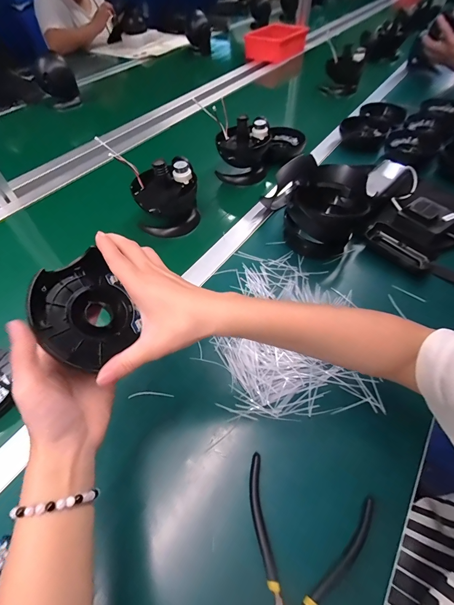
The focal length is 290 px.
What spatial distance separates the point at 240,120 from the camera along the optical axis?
58.3cm

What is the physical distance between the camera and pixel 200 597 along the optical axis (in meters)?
0.314

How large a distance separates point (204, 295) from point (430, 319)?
1.603 ft

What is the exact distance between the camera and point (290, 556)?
0.909 feet

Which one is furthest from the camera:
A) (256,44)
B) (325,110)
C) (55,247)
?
(325,110)

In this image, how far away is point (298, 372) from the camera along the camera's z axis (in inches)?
14.59

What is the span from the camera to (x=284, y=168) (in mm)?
497

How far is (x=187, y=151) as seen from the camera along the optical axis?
0.841 metres

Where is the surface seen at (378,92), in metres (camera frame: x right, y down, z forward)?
(0.666, -0.921, 1.275)

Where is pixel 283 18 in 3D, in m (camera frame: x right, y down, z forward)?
(0.329, -1.650, 1.685)

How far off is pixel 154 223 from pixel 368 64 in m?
1.226

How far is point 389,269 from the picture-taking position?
523mm

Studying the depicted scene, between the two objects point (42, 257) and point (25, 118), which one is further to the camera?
point (25, 118)

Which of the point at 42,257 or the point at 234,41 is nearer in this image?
the point at 42,257

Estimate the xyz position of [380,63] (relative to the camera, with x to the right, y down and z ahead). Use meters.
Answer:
(0.662, -1.030, 1.250)

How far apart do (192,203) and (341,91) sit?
0.774 metres

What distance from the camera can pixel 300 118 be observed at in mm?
1491

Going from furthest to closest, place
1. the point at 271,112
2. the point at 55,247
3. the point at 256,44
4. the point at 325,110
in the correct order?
the point at 271,112 → the point at 325,110 → the point at 256,44 → the point at 55,247

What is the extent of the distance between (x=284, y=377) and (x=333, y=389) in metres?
0.062

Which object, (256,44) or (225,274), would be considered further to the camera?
(256,44)

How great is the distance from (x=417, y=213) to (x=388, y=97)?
3.677 feet

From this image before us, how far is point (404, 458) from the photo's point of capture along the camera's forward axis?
32.4 centimetres

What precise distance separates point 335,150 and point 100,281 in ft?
2.286
